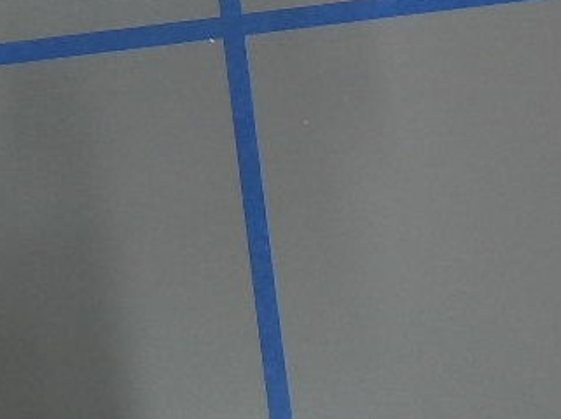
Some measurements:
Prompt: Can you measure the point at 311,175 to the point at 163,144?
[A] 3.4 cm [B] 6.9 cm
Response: B

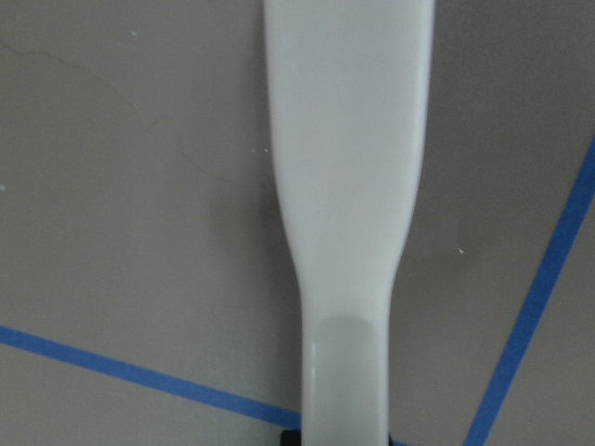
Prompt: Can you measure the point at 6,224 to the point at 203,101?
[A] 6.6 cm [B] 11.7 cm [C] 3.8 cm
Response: B

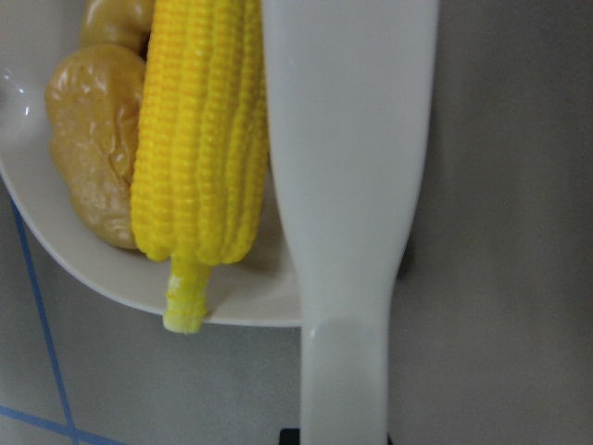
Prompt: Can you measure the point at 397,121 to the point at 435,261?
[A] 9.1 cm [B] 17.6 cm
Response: A

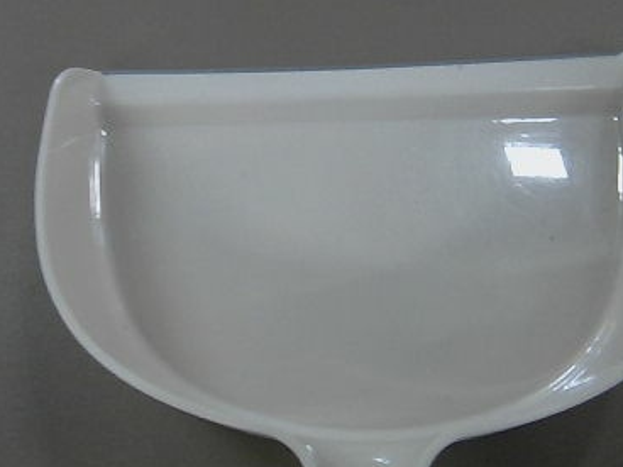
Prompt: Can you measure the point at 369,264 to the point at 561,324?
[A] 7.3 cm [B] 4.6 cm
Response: A

